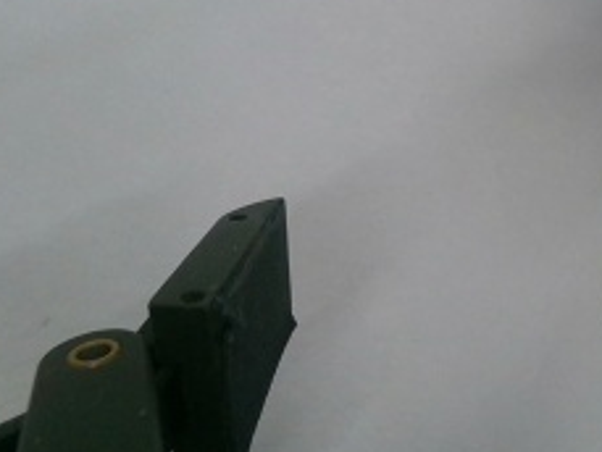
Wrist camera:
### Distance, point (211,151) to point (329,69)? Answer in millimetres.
53

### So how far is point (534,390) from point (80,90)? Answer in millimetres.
157

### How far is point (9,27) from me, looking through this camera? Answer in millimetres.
173

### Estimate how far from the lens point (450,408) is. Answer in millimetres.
155

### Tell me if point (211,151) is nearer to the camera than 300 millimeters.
yes

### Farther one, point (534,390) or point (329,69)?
point (329,69)

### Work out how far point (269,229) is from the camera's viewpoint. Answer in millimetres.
97

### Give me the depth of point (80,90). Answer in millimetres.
170

